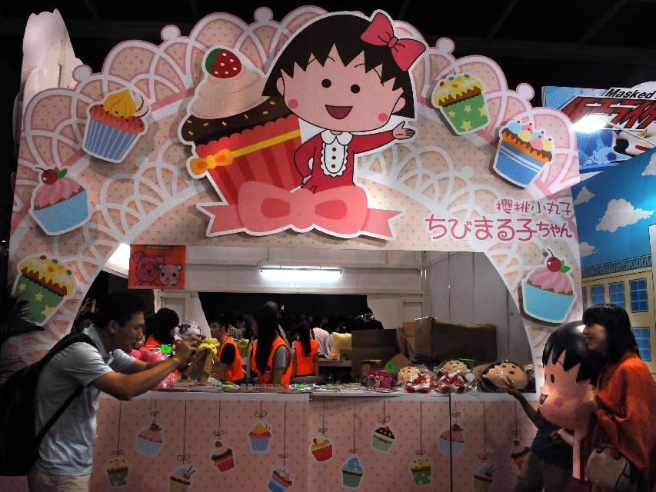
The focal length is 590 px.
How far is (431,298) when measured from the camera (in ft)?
19.8

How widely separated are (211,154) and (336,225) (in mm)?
1105

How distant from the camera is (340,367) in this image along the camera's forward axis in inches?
229

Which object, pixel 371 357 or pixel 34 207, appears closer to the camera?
pixel 34 207

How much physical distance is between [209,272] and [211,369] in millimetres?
876

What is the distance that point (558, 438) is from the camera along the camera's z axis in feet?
12.0

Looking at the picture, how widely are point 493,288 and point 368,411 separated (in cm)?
197

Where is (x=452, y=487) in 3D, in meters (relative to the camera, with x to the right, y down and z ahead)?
(0.94, 1.83, 4.47)

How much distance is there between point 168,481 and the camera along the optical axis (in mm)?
4241

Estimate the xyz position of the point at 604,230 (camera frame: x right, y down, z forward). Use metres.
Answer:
(2.10, -0.12, 4.51)

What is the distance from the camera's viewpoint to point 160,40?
760cm

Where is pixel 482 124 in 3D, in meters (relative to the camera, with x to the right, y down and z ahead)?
(1.26, -0.99, 4.83)

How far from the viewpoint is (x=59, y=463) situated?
256 cm

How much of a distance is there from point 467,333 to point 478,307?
421 mm

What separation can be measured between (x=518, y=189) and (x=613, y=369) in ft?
6.60

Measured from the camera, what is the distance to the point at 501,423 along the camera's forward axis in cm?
458

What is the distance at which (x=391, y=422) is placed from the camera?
4.48 m

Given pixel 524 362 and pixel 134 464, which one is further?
pixel 524 362

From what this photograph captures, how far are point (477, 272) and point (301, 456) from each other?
260cm

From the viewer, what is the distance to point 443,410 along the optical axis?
454cm
